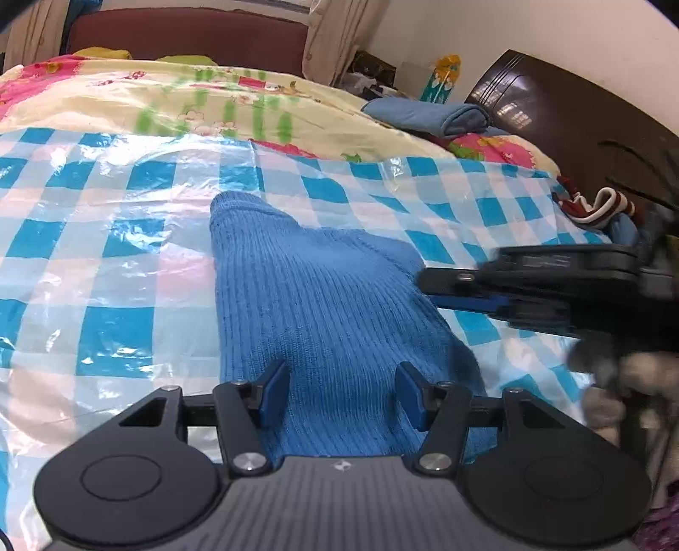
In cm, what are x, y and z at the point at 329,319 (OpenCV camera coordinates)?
(-0.6, 1.2, 15.8)

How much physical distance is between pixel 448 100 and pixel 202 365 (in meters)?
1.847

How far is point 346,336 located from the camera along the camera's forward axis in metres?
0.154

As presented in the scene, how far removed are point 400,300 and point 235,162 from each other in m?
0.306

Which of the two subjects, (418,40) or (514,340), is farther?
(418,40)

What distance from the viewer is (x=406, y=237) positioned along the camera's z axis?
0.377 meters

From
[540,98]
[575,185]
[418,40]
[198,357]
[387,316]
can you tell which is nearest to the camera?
[387,316]

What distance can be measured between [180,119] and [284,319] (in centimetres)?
47.7

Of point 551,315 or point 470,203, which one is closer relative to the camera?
point 551,315

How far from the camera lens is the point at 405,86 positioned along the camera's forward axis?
1.675 m

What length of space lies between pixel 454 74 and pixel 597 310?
5.944 ft

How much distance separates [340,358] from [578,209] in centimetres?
78.5

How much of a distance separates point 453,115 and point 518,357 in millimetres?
669

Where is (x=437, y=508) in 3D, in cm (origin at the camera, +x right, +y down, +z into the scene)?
(1.7, 3.9, 4.6)

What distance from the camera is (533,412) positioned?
78 millimetres

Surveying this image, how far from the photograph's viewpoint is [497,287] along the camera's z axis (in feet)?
0.512

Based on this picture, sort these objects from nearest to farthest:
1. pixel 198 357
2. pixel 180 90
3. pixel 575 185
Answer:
pixel 198 357
pixel 180 90
pixel 575 185

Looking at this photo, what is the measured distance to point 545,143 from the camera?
879mm

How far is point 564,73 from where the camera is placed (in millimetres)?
781

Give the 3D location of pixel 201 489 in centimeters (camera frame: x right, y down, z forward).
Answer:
(-2.7, 3.7, 4.8)

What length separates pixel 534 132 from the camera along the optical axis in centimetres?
92.8

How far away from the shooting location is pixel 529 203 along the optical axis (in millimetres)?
553

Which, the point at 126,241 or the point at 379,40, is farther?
the point at 379,40
